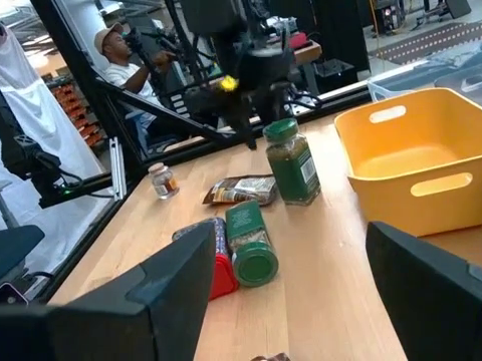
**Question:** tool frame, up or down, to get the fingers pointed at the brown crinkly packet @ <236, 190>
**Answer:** Down.

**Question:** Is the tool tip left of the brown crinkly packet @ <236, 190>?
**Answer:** Nope.

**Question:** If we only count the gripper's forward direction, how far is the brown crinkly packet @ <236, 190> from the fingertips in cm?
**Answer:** ~37.5 cm.

